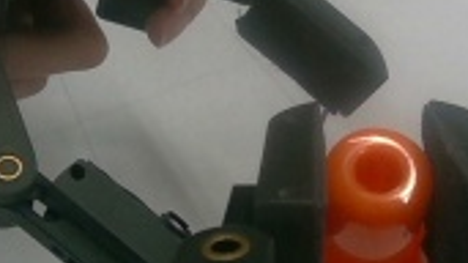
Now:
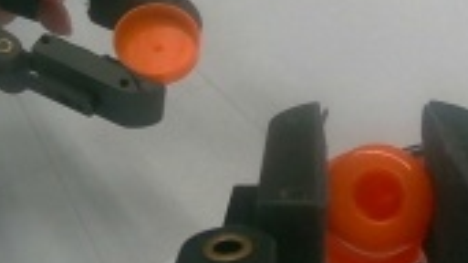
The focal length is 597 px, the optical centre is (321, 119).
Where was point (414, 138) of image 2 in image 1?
hidden
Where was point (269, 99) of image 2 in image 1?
hidden
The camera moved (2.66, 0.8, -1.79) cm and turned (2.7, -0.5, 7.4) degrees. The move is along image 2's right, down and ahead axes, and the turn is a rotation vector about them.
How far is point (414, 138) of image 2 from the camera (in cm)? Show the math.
In image 1: hidden, so can't triangulate
Depth by eye ≈ 27.3 cm
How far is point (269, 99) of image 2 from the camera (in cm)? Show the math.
In image 1: hidden, so can't triangulate
Depth by eye ≈ 31.2 cm
